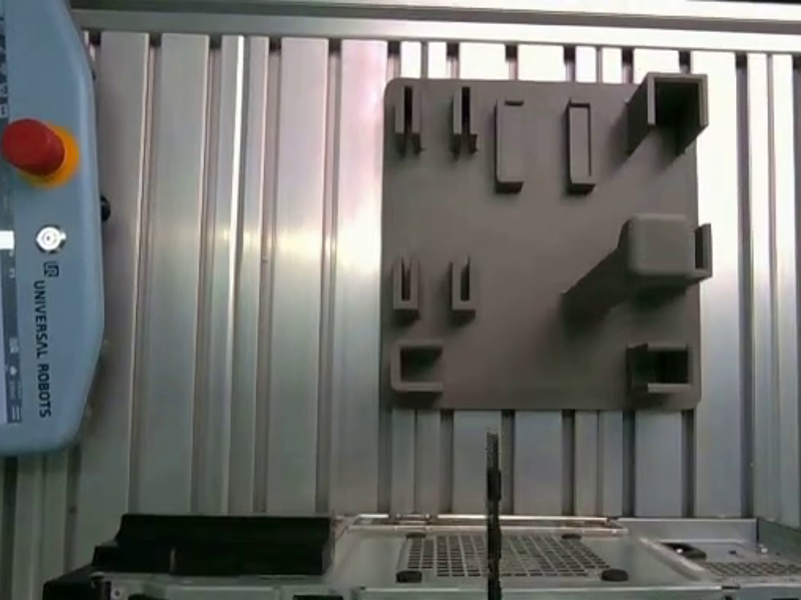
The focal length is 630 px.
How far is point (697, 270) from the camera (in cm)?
37.0
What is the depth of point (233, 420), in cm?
40.1
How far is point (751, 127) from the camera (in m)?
0.423
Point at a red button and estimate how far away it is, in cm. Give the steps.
Position in the image: (32, 149)
Endpoints: (14, 165), (50, 130)
Span in pixels = √((50 − 14)² + (165 − 130)²) = 50 px
Real span ≈ 2.8 cm
Distance from the camera = focal length × real span ÷ span in pixels = 630 × 2.8 ÷ 50 = 35.3 cm
